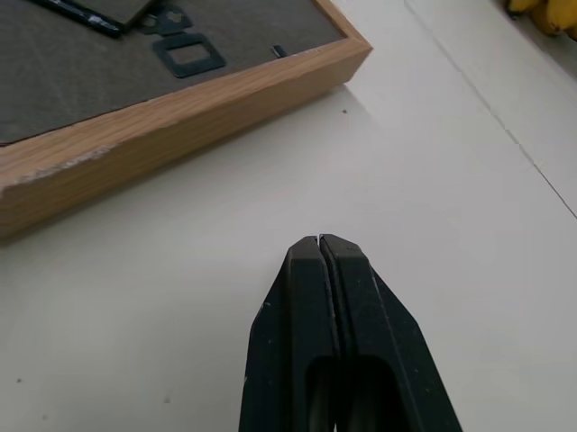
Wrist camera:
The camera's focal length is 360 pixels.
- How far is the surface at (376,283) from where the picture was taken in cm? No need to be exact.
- Approx. 7 cm.
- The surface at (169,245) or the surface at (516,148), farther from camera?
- The surface at (516,148).
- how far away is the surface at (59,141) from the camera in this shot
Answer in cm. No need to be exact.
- Approx. 9 cm.
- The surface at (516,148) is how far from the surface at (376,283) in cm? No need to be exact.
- Approx. 21 cm.
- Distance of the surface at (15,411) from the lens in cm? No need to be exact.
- Approx. 8 cm.
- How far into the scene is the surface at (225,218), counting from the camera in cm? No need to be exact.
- Approx. 12 cm.
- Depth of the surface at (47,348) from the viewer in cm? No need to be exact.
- Approx. 8 cm.
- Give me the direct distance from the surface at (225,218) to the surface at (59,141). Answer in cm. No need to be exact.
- Approx. 5 cm.
